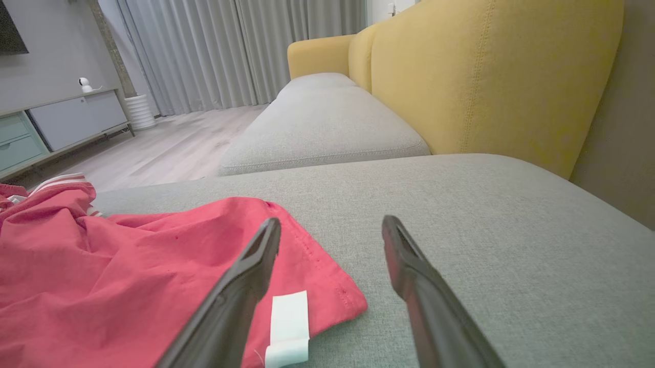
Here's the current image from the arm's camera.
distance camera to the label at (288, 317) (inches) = 7
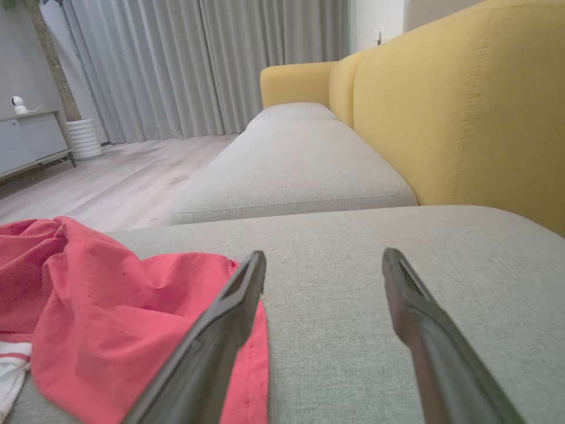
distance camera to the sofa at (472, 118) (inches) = 19
